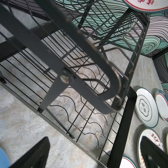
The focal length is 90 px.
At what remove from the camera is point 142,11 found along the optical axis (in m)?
0.197

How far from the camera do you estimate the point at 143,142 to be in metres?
0.082

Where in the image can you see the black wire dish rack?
(93, 72)

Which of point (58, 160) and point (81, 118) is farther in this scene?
point (81, 118)

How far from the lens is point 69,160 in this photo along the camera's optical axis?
265 mm

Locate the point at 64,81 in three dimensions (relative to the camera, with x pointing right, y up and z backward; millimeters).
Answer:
(-15, 2, -78)

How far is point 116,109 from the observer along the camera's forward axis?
79mm

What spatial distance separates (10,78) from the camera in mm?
271

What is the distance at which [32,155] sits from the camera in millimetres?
71

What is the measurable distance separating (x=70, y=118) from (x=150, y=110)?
472mm

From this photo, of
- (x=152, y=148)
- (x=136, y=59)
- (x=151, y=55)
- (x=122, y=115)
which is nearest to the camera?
(x=152, y=148)

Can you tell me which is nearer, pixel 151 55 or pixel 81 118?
pixel 81 118

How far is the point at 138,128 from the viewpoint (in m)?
0.416

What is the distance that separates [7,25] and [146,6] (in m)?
0.250

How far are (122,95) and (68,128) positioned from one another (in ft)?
0.807

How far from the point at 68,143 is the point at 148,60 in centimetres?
76.3

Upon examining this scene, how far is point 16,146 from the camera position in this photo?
9.27 inches

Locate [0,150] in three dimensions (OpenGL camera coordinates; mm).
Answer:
(-173, -132, -218)
